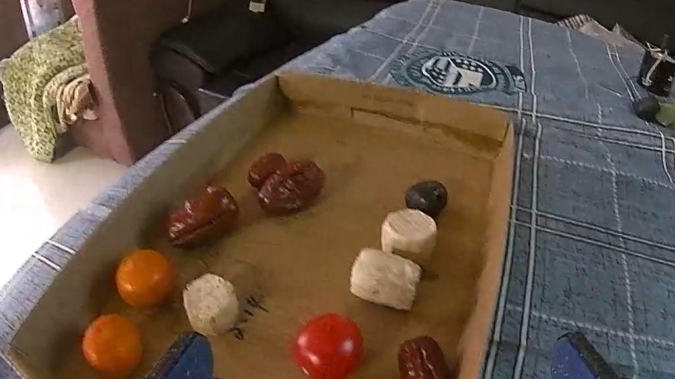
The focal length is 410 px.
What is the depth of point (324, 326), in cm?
16.8
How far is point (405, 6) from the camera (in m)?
0.60
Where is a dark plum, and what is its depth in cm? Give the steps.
Pixel: (426, 196)
Edge pixels: (408, 188), (446, 205)
Apparent size = √((446 - 408)² + (205 - 188)²) = 42 px
Physical size ≈ 2.6 cm
Depth = focal length · physical size / apparent size = 410 · 2.6 / 42 = 25.4 cm
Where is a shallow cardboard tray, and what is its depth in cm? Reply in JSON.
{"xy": [493, 261], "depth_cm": 19.9}
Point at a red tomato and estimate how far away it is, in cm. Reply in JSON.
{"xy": [329, 347], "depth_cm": 16.1}
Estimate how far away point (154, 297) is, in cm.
18.4
